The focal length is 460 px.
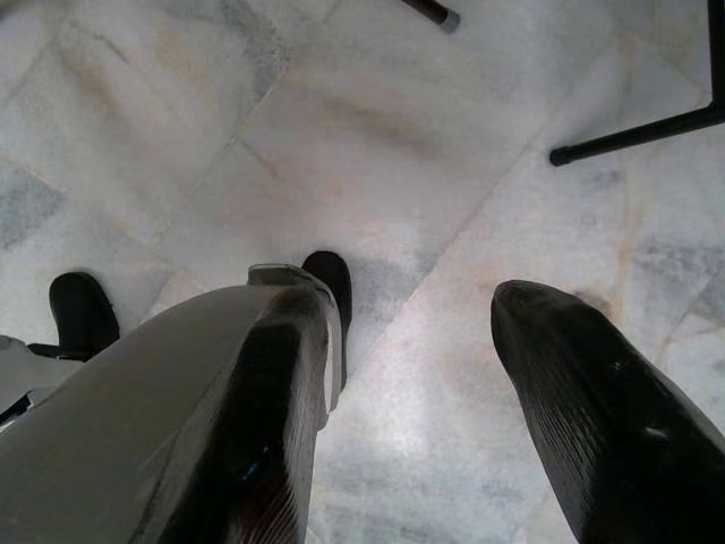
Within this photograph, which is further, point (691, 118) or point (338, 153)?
point (338, 153)

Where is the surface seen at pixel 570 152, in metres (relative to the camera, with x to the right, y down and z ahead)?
(0.277, -0.151, 0.605)

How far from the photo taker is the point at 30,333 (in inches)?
24.49

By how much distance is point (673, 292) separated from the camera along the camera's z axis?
65.1 centimetres

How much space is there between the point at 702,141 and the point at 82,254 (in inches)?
34.57

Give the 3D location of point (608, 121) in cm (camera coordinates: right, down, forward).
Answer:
(34.5, -20.2, 63.5)

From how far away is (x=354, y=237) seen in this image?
0.63 meters

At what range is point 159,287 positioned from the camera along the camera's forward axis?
62.2cm

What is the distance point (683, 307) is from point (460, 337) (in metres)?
0.33

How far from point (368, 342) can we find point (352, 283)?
0.276 ft

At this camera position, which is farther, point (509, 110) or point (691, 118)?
point (509, 110)

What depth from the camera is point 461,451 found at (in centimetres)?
64.0

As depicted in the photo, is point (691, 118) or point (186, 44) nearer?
point (691, 118)

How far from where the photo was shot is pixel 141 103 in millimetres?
619

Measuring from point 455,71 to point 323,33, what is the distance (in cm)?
18.8

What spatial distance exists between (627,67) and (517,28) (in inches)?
6.44

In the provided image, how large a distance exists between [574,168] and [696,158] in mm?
177

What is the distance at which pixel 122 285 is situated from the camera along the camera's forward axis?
2.038ft

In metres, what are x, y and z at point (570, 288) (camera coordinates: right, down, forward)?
(0.294, 0.031, 0.643)

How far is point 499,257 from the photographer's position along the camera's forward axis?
63.4cm

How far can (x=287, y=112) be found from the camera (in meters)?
0.62
